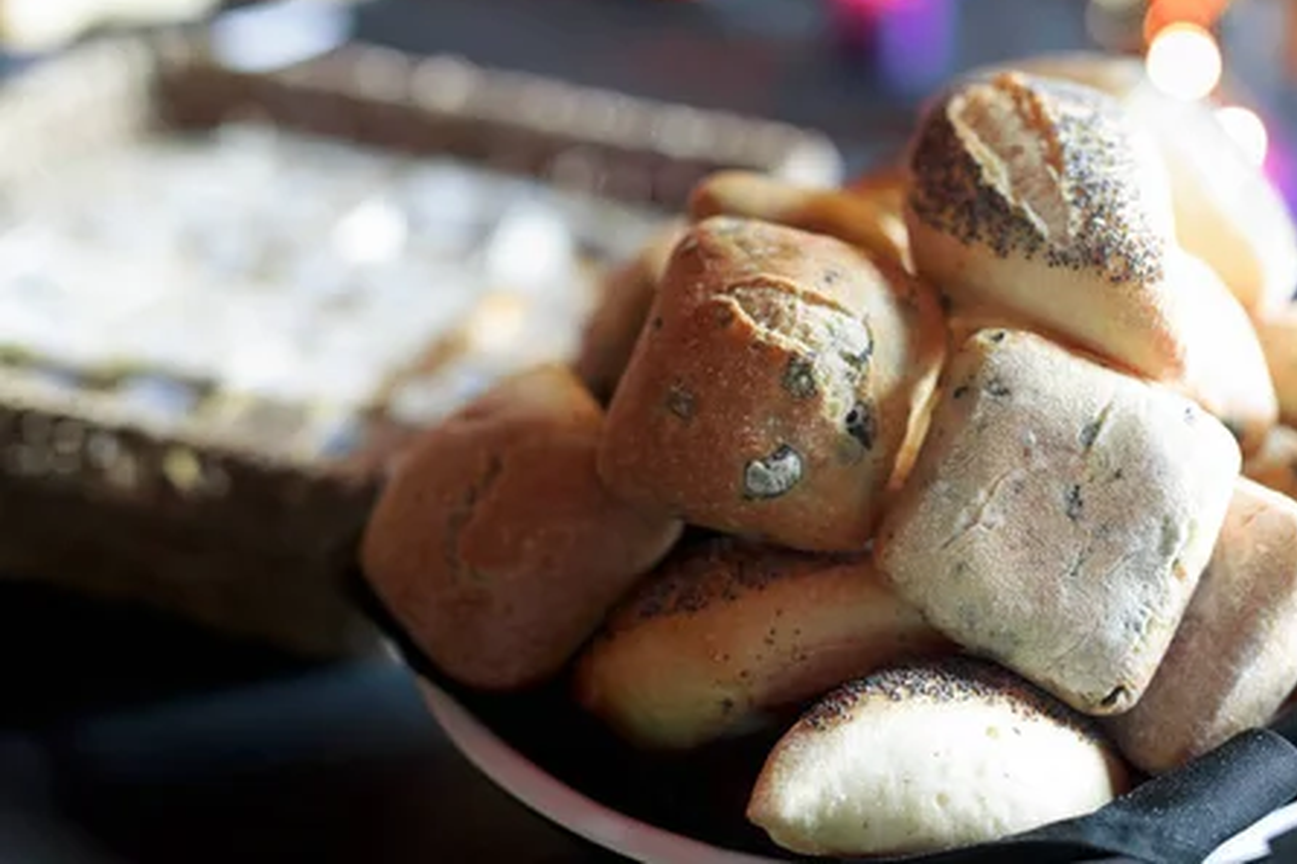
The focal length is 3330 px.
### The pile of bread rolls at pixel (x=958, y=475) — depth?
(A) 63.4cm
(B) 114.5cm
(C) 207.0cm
A

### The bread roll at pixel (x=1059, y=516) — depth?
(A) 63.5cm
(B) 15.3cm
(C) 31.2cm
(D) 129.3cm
A

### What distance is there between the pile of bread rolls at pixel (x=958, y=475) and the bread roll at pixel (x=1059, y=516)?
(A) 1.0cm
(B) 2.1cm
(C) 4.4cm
B

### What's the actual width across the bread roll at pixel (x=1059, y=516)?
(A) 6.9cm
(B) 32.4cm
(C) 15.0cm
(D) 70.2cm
A

